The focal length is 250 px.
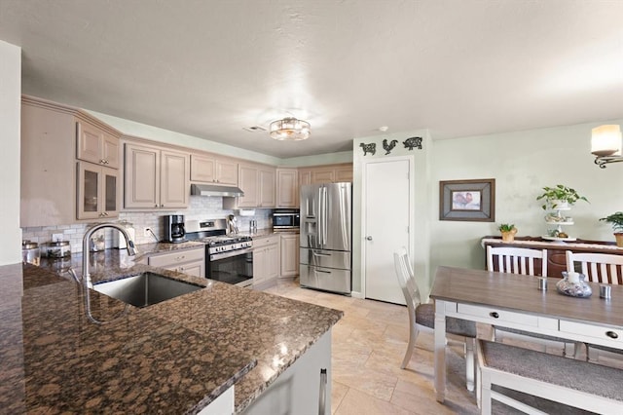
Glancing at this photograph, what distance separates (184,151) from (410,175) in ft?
10.1

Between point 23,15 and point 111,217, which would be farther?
point 111,217

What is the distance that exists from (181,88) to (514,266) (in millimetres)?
3521

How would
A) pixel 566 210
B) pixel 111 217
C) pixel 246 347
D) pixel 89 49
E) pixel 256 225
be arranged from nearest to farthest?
pixel 246 347 → pixel 89 49 → pixel 111 217 → pixel 566 210 → pixel 256 225

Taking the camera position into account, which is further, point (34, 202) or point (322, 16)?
point (34, 202)

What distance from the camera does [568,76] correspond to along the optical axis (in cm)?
198

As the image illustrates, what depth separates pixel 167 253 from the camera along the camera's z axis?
2.79 meters

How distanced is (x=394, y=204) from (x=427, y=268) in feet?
3.35

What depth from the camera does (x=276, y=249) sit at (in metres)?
4.52

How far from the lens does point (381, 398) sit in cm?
186

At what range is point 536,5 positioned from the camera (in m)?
1.28

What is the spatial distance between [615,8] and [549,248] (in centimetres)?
248

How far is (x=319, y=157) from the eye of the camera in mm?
4910

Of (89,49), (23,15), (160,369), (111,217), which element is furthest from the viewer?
(111,217)

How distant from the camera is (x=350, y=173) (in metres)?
4.35

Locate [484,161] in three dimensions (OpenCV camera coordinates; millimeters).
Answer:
(2480, -664, 3648)

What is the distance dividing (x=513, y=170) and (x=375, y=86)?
8.74 feet

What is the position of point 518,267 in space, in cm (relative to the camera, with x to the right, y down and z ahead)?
(218, 63, 268)

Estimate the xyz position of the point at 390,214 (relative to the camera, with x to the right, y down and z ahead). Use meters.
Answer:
(1.13, 0.10, 3.63)

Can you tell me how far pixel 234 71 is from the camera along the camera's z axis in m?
1.90

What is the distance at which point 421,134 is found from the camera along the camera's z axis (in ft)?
11.1

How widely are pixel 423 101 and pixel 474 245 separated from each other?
2.35 metres

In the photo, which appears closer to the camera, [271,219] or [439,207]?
[439,207]
